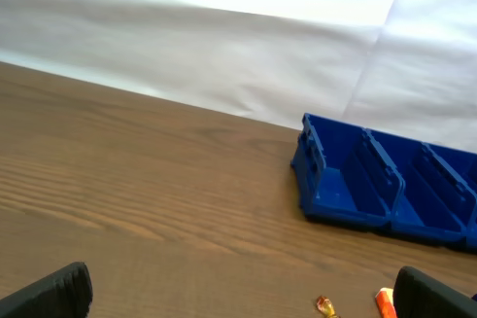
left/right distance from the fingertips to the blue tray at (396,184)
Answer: Right 17.0 centimetres.
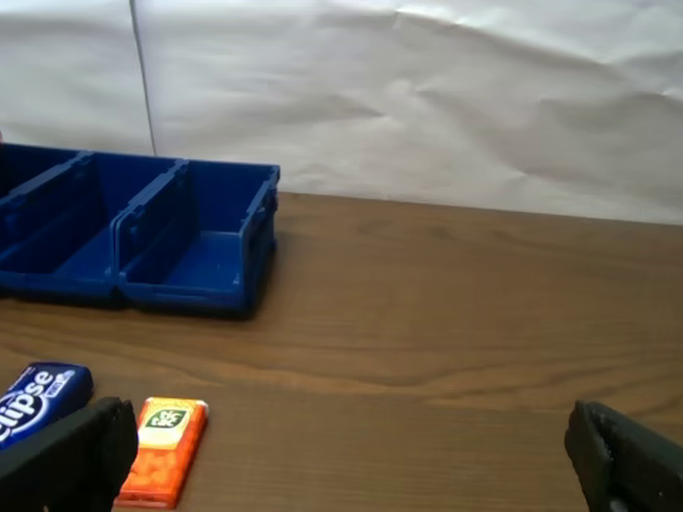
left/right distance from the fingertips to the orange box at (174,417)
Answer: Left 10.8 centimetres.
